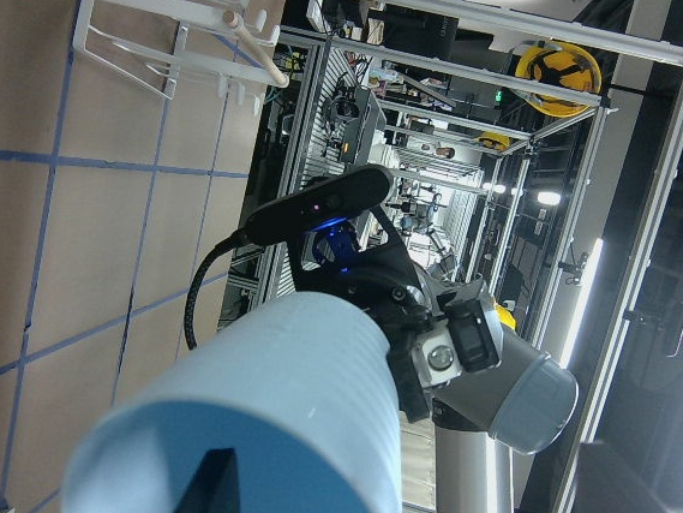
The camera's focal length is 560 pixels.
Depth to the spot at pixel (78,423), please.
Roughly 82.6 cm from the viewpoint.
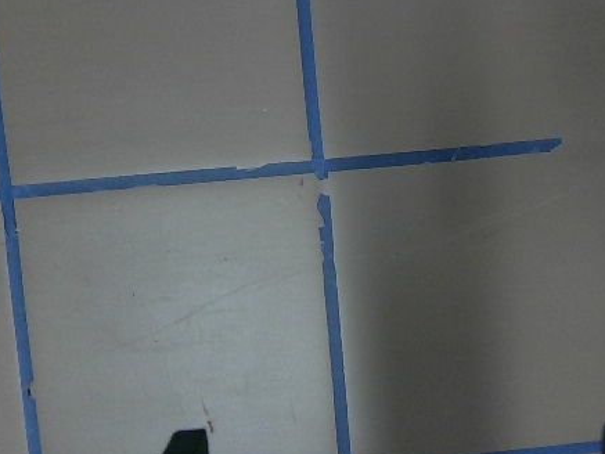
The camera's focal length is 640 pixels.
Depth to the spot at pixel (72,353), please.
Roughly 51.3 cm from the viewpoint.
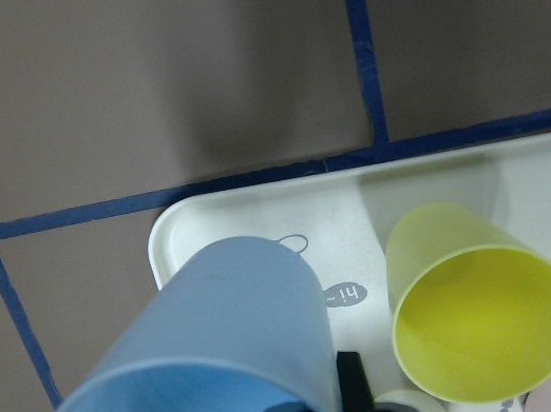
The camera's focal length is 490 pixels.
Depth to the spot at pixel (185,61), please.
Roughly 25.4 cm from the viewpoint.
